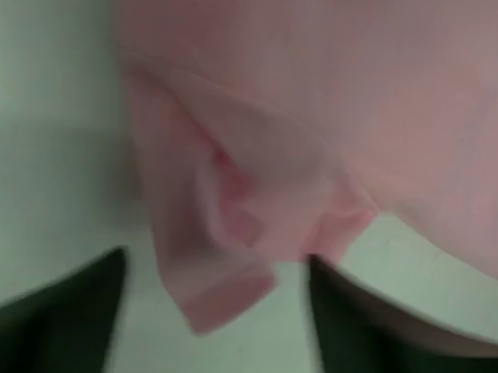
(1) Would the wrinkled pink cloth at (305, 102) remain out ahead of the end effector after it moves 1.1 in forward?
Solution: Yep.
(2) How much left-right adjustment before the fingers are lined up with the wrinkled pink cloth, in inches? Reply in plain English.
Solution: The lateral offset of the wrinkled pink cloth from the gripper fingertips is 1.5 in to the right.
